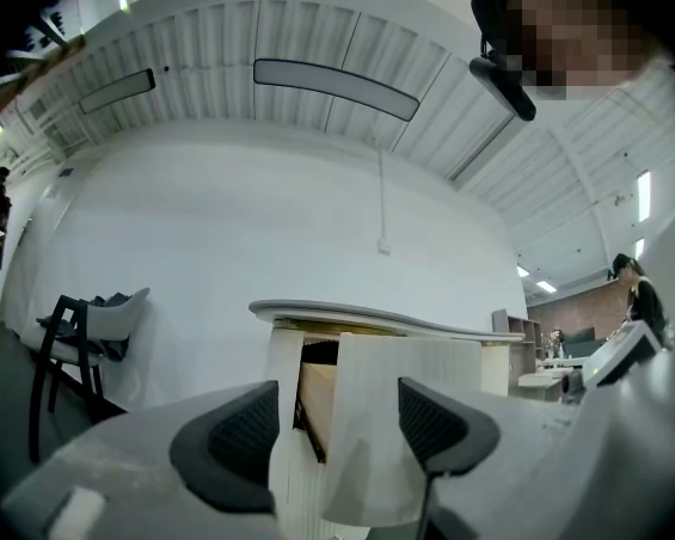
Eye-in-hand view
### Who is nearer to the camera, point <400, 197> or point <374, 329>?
In the comparison between point <400, 197> and point <374, 329>, the closer to the camera is point <374, 329>.

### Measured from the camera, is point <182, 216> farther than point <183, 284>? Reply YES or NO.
YES

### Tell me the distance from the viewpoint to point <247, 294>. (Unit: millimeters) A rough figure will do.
From the viewpoint of this photo, point <247, 294> is 822 millimeters away.

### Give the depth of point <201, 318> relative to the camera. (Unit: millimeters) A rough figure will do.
Seen from the camera, point <201, 318> lies at a depth of 719 millimeters.

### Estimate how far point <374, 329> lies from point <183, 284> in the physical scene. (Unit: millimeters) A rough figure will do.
Measured in 3D, the distance from point <183, 284> to point <374, 329> is 947 millimeters.

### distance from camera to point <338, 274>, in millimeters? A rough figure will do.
Looking through the camera, point <338, 274> is about 988 millimeters away.

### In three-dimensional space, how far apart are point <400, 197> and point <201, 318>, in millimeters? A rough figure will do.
Going straight from point <400, 197> to point <201, 318> covers 1570 millimeters.

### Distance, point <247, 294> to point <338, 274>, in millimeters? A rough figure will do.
The estimated distance from point <338, 274> to point <247, 294> is 484 millimeters.

